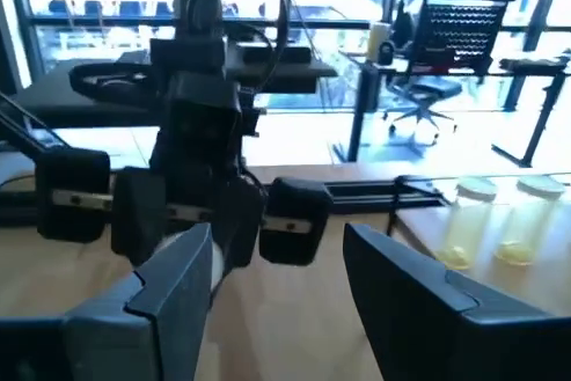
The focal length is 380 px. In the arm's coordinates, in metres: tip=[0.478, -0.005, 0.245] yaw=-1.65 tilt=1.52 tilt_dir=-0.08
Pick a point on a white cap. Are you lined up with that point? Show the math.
White cap: at (540, 185)
Spot straight below the gripper: below the image
Error right in the image ~ 0.181 m
Error up in the image ~ 0.126 m
Image right, in the arm's axes = (cos(yaw), sin(yaw)) = (cos(-1.65), sin(-1.65)) = (-0.079, -0.997)
Image up, in the arm's axes = (-sin(yaw), cos(yaw)) = (0.997, -0.079)
Move = error right * image right + error up * image up = 0.181 * (-0.079, -0.997) + 0.126 * (0.997, -0.079) = (0.111, -0.190) m
Target = tip + move = (0.478, -0.005) + (0.111, -0.190) = (0.589, -0.195) m
Length of the move = sqrt(0.111**2 + (-0.190)**2) = 0.220 m
Lined up (within 0.02 m)? 0.220 >= 0.02, so no
